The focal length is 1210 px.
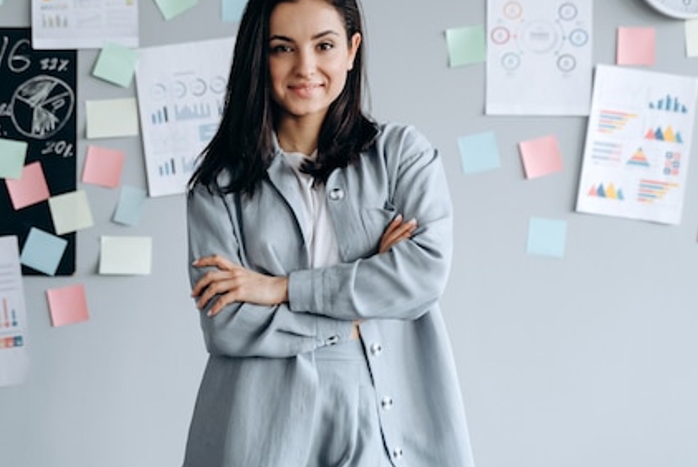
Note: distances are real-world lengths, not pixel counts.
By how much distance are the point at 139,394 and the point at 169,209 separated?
440 mm

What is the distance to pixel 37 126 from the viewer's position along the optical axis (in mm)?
2793

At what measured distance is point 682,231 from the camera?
2849 millimetres

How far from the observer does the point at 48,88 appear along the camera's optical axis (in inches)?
110

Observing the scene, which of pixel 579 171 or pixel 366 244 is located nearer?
pixel 366 244

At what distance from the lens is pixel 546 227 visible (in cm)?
284

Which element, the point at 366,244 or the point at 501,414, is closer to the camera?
the point at 366,244

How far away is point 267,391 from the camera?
1.81 metres

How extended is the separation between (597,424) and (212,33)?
4.21ft

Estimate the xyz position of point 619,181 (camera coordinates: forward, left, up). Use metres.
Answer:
(2.84, -0.63, 0.12)

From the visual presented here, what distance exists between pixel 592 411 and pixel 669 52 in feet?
2.82

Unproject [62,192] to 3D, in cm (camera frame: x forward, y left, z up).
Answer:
(279, 67, 9)

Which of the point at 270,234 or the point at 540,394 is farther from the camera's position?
the point at 540,394

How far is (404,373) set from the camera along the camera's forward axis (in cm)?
186

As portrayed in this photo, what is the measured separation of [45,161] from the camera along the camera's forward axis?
279 centimetres

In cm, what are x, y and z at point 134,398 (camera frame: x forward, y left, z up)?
(281, 50, -39)

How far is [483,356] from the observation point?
9.32ft

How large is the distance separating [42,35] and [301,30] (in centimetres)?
114

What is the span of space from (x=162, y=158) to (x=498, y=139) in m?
0.78

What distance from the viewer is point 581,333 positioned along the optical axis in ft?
9.36

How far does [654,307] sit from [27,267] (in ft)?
4.82
